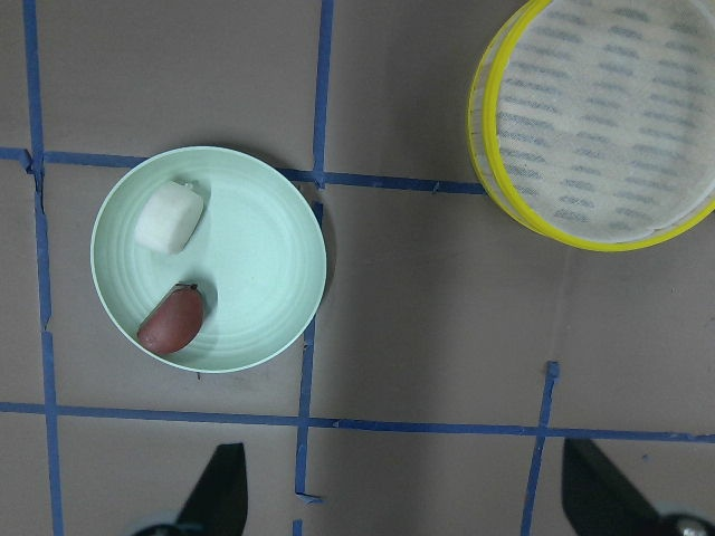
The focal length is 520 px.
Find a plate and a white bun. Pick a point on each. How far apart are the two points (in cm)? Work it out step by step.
Plate: pixel (263, 269), depth ≈ 47.5 cm
White bun: pixel (170, 216), depth ≈ 43.4 cm
Gap across the image ≈ 8.2 cm
Depth gap = 47.5 - 43.4 = 4.1 cm
Distance = sqrt(gap across the image^2 + depth gap^2) = sqrt(8.2^2 + 4.1^2) = 9.2 cm
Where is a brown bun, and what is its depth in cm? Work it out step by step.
Position in the image: (172, 319)
Edge pixels: (147, 349), (200, 296)
Size in pixels = sqrt((200 - 147)^2 + (349 - 296)^2) = 75 px
True size ≈ 6.1 cm
Distance from the camera = focal length * true size / size in pixels = 520 * 6.1 / 75 = 42.3 cm
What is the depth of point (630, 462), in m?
0.57
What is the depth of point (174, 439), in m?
0.53
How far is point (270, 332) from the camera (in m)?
0.48
